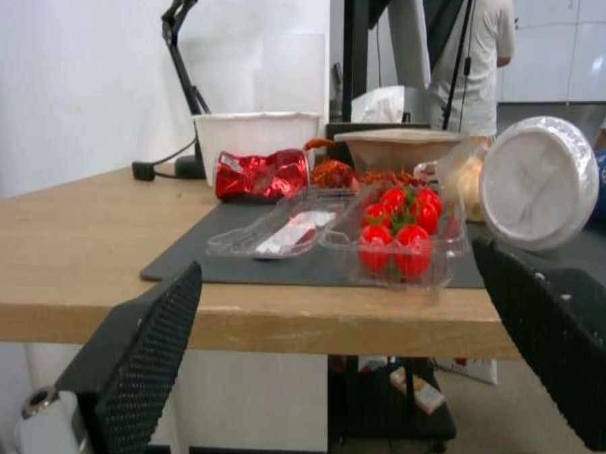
Input: Give me the direct distance from the tipped cup at (540, 181) to the spot at pixel (51, 195). Tell me briefly.
Output: Just about 24.5 in.
Input: Give me the direct distance from the spot at pixel (252, 49) to the spot at pixel (498, 379). Tell me briefly.
Output: Just about 52.5 in.
Input: Give me the direct distance from the spot at pixel (543, 131) to the spot at pixel (601, 252). Tell me briefly.
Output: Just about 3.8 in.
Input: Give me the direct distance from the spot at pixel (214, 417) to the spot at pixel (420, 250). Tell me briefly.
Output: Just about 37.4 in.
Input: From the camera's point of view, is the tipped cup at (540, 181) or the spot at pixel (252, 49) farther away? Tell me briefly.
Output: The spot at pixel (252, 49) is more distant.
